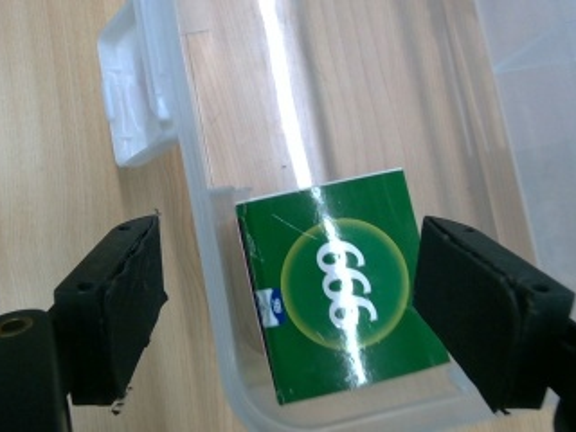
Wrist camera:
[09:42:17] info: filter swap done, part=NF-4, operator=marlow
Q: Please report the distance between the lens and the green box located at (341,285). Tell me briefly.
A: 6.5 inches from the camera.
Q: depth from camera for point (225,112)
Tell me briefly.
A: 9.6 inches, roughly.
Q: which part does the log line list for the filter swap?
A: the part listed is NF-4.
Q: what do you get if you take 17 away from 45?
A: 45 minus 17 is 28.
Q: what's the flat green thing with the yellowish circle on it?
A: it looks like a printed box or package with white digits on the front.
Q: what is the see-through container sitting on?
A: a wood-grain surface
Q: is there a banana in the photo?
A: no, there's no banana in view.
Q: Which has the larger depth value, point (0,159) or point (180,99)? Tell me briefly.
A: Point (0,159).
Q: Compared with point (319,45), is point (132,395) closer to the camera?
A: yep
